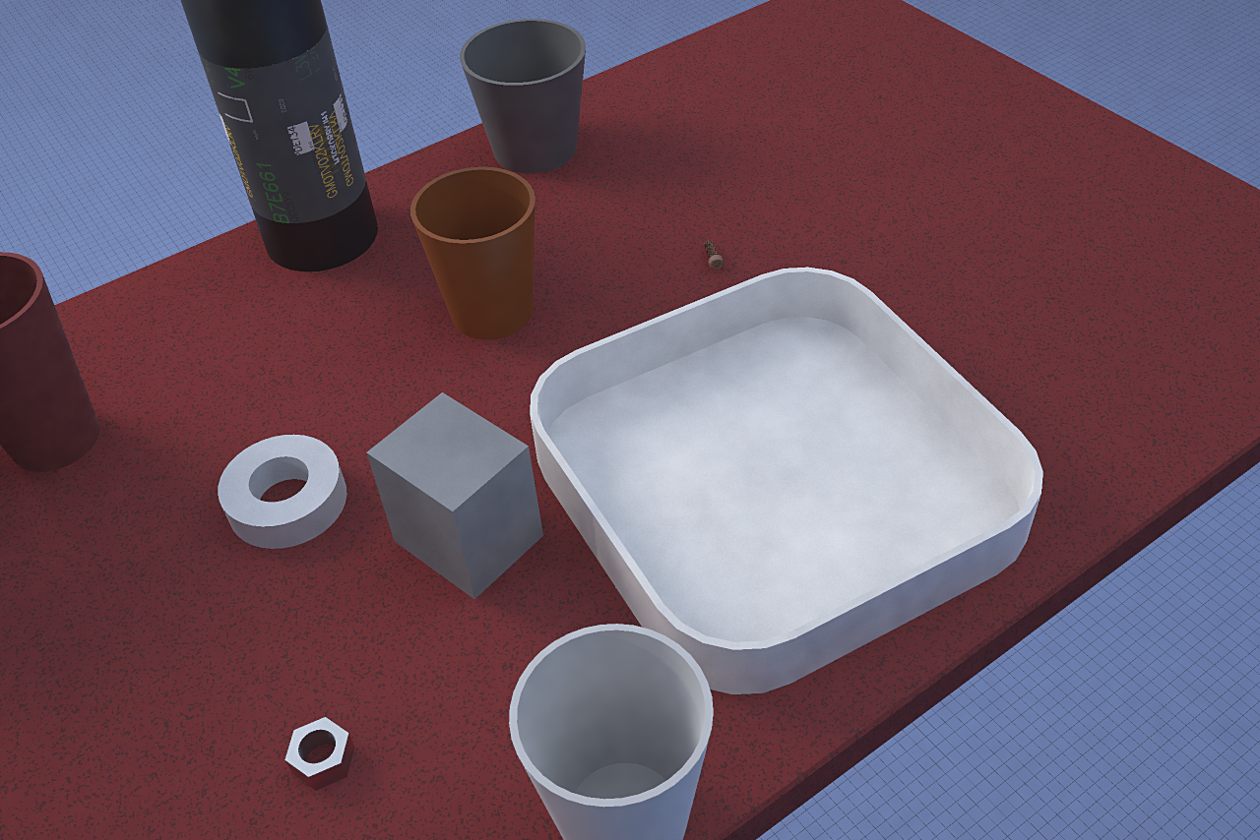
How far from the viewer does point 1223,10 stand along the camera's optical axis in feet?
8.964

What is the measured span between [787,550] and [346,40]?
2517mm

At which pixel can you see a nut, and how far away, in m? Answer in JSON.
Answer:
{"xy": [313, 740], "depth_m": 0.562}

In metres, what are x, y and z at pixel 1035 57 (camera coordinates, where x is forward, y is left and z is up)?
(2.640, -0.874, 0.783)

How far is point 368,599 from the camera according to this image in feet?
2.040

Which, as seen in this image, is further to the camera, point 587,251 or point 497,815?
point 587,251

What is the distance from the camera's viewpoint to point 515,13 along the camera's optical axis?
9.464ft

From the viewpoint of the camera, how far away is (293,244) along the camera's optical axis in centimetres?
78.7

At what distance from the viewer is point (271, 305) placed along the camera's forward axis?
78.2 centimetres

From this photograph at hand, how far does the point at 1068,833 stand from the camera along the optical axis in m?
1.469

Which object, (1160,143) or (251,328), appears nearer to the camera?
(251,328)

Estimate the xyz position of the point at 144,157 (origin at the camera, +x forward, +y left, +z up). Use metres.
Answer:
(2.551, 1.013, 0.547)

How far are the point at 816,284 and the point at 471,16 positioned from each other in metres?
2.381

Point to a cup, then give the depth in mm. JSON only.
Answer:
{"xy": [485, 266], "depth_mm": 697}

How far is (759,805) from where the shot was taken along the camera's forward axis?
53.6cm

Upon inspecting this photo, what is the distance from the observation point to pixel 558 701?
50.4 cm

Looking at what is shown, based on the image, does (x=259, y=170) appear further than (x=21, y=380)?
Yes

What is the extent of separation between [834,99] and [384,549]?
1.620 feet

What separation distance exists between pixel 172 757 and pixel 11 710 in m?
0.090
